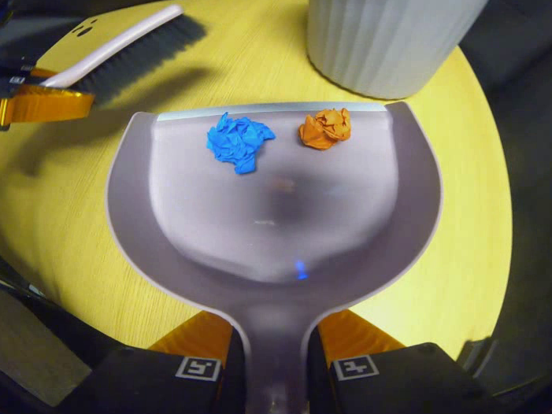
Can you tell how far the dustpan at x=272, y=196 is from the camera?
17.7 cm
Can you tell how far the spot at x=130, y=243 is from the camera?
12.8 cm
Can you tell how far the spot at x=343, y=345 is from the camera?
8.9 cm
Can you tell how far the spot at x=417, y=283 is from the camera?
19.5 cm
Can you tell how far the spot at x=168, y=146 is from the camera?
18.0 cm
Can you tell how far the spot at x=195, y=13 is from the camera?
32.9 cm
